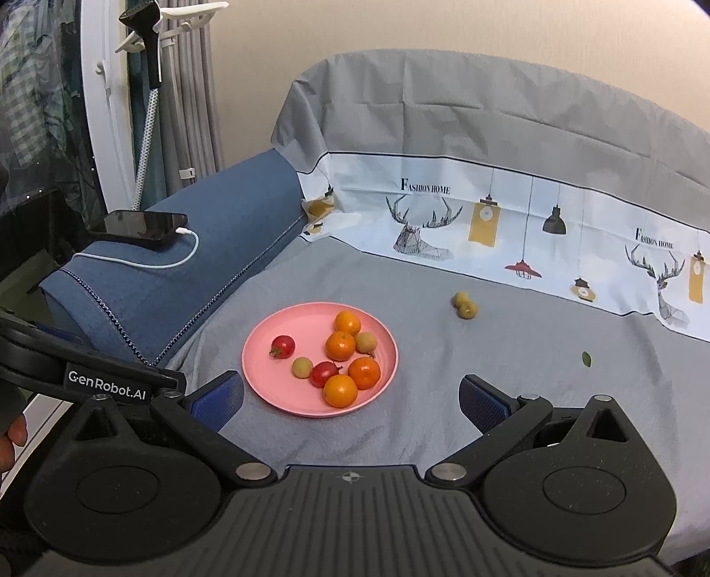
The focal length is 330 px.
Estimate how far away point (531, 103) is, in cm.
56.2
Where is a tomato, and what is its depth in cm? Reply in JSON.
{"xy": [326, 369], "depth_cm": 38.4}
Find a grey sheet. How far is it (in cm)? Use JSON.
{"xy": [526, 341], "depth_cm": 45.3}
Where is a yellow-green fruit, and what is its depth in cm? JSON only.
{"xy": [301, 367], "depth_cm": 39.5}
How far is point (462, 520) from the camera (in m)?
0.043
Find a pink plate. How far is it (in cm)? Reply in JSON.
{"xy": [309, 321], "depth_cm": 48.1}
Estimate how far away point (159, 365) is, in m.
0.364
